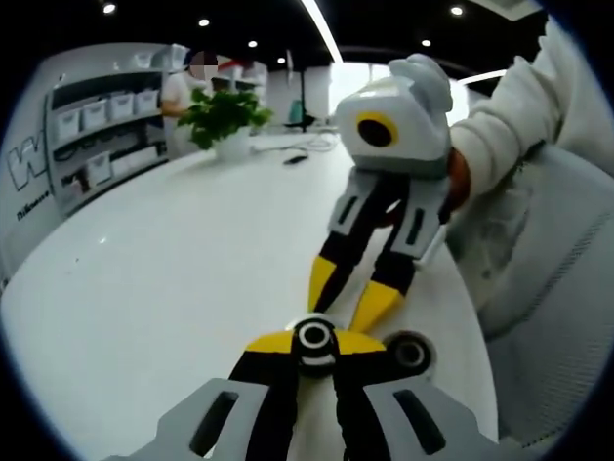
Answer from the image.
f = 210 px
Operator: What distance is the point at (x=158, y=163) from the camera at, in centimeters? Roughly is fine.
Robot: 208
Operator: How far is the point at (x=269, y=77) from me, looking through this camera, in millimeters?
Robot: 4253
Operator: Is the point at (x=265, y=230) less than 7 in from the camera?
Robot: no
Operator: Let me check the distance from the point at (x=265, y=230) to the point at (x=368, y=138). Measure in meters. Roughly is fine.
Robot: 0.19
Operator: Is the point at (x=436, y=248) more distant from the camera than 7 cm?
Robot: yes
